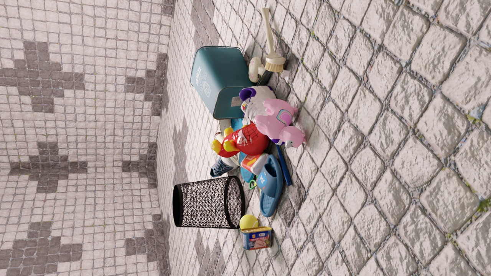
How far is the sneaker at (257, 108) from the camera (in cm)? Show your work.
Edge pixels: (254, 86), (254, 123)
Real size parallel to the image plane ~ 11.4 cm
Size in the image = 123 - 86 = 37 px
Focal length ~ 350 px
Depth = focal length * real size / size in the image = 350 * 11.4 / 37 = 107.8 cm
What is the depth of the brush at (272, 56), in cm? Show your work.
Edge pixels: (268, 8), (272, 72)
Real size parallel to the image plane ~ 19.8 cm
Size in the image = sqrt((272 - 268)**2 + (72 - 8)**2) = 64 px
Depth = focal length * real size / size in the image = 350 * 19.8 / 64 = 108.3 cm
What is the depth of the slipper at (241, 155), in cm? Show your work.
Edge pixels: (233, 119), (249, 183)
Real size parallel to the image plane ~ 24.4 cm
Size in the image = sqrt((249 - 233)**2 + (183 - 119)**2) = 66 px
Depth = focal length * real size / size in the image = 350 * 24.4 / 66 = 129.4 cm
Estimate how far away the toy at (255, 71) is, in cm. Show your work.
Edge pixels: (256, 56), (256, 83)
Real size parallel to the image plane ~ 9.0 cm
Size in the image = 83 - 56 = 27 px
Depth = focal length * real size / size in the image = 350 * 9.0 / 27 = 116.7 cm
